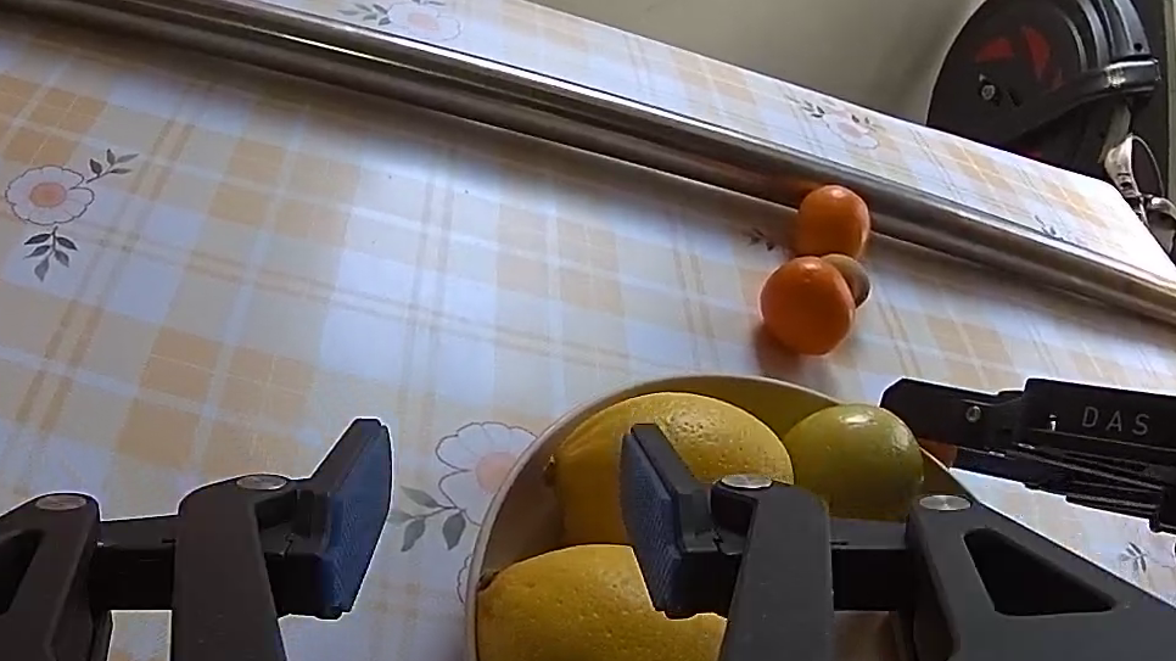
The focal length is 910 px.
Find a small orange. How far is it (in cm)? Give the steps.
Pixel: (805, 296)
Edge pixels: (774, 339), (839, 274)
Apparent size = √((839 − 774)² + (339 − 274)²) = 92 px
True size ≈ 3.5 cm
Depth = focal length × true size ÷ apparent size = 910 × 3.5 ÷ 92 = 34.6 cm
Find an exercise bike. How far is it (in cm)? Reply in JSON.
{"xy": [1062, 65], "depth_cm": 115.1}
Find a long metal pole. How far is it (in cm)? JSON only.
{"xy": [202, 21], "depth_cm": 35.9}
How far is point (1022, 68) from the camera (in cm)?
124.1
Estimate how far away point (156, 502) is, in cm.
21.5
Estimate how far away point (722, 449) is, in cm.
21.2
